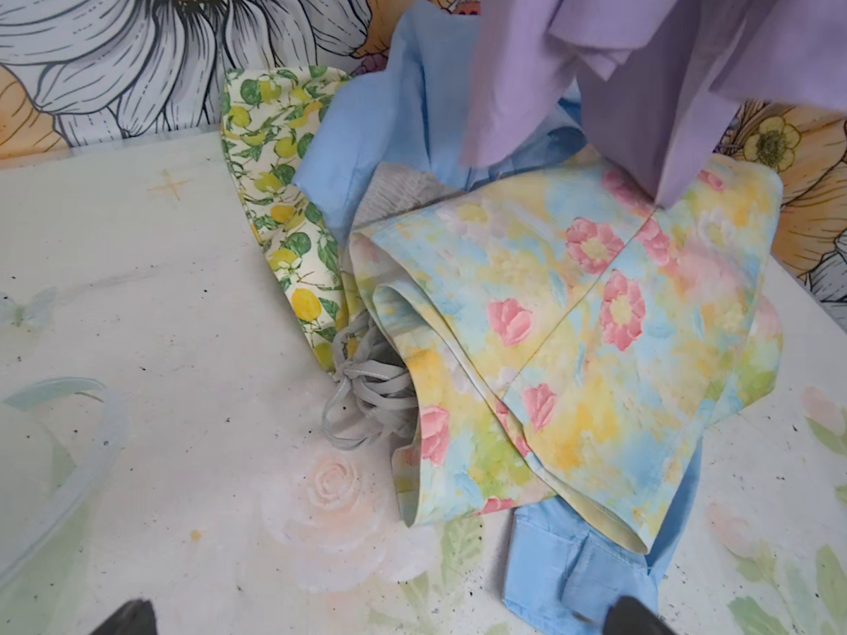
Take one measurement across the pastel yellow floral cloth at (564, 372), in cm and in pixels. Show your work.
Real span ≈ 23.5 cm
Edge pixels: (564, 498), (565, 165)
Span in the image = sqrt((565 - 564)^2 + (498 - 165)^2) = 333 px
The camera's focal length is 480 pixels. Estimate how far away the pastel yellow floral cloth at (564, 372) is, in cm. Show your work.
Distance from the camera = focal length * real span / span in the image = 480 * 23.5 / 333 = 33.9 cm
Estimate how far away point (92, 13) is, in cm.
35.0
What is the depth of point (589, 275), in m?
0.343
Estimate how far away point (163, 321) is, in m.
0.340
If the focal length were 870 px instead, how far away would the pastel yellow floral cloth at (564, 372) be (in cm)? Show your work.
Distance from the camera = focal length * real span / span in the image = 870 * 23.5 / 333 = 61.4 cm
